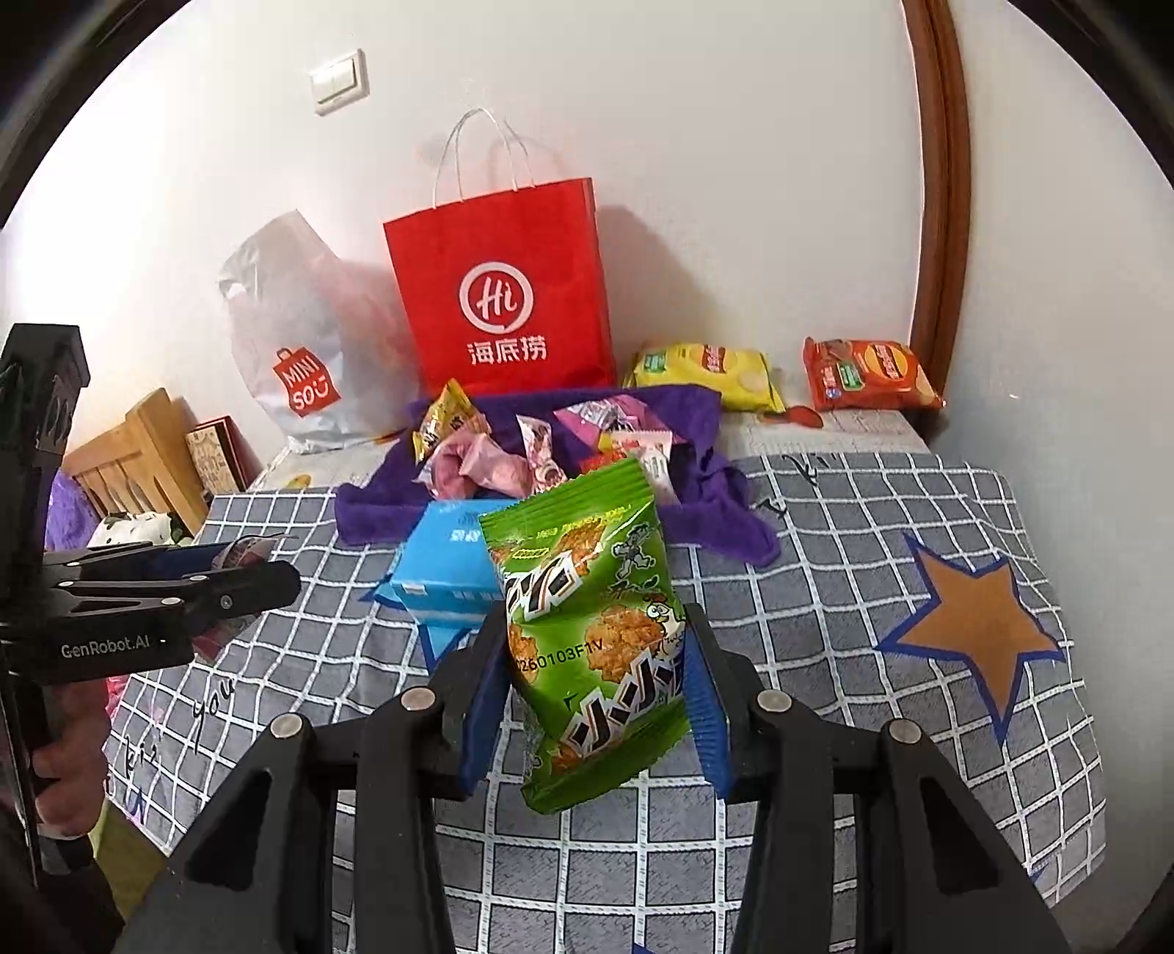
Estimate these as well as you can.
Input: Return the name of the smaller real object: the orange chip bag at pixel x=882, y=376 or the green snack packet at pixel x=593, y=607.
Output: green snack packet
Input: On the screen, which way vertically is the yellow crisp packet at pixel x=739, y=376 from the green snack packet at pixel x=593, y=607? Up or down?
Output: up
Input: The green snack packet at pixel x=593, y=607 stays put; to reach it, must the yellow crisp packet at pixel x=739, y=376 move farther from the camera or closer to it?
Output: closer
Input: depth check: moving the orange chip bag at pixel x=882, y=376 to the green snack packet at pixel x=593, y=607, does it go closer to the camera or farther from it?
Output: closer
Input: Tell me whether the green snack packet at pixel x=593, y=607 needs to go down or up in the image to reach the orange chip bag at pixel x=882, y=376.
Output: up
Input: Relative to the orange chip bag at pixel x=882, y=376, is the green snack packet at pixel x=593, y=607 on the left or the right in the image?
Output: left
